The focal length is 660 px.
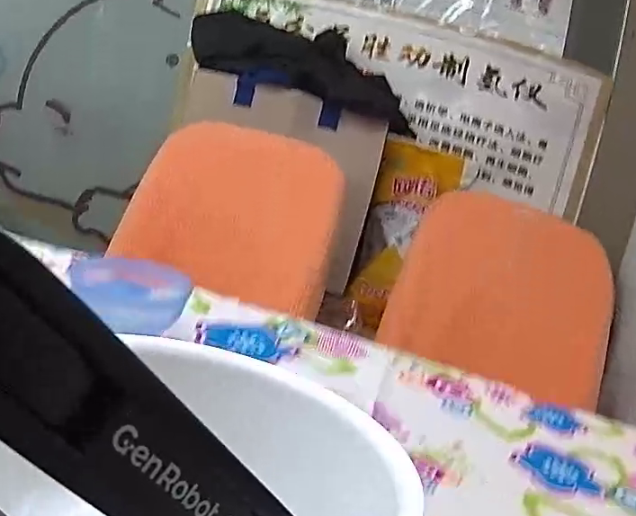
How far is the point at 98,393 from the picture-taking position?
0.258 feet

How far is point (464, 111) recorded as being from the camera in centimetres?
146.7

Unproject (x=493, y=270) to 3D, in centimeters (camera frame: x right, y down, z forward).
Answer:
(28.0, 1.3, 104.9)

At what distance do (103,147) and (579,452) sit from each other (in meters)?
1.452

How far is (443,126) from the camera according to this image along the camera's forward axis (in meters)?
1.482

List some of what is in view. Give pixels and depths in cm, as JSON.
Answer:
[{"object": "white bowl", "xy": [341, 480], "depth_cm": 15.2}]

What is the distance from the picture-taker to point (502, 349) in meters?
1.027

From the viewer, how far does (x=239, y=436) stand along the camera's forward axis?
17.2 cm

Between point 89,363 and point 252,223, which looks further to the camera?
point 252,223

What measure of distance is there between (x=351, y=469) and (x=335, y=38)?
1.396m

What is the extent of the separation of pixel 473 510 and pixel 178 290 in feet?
0.940

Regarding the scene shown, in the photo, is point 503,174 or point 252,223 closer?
point 252,223

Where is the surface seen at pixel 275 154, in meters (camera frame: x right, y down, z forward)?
(-0.065, -0.169, 1.087)

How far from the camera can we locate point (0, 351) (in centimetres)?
7.1

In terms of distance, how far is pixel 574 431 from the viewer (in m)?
0.570

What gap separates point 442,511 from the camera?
15.04 inches

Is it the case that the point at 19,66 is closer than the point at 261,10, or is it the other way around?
the point at 261,10

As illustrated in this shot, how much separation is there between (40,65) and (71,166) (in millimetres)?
299
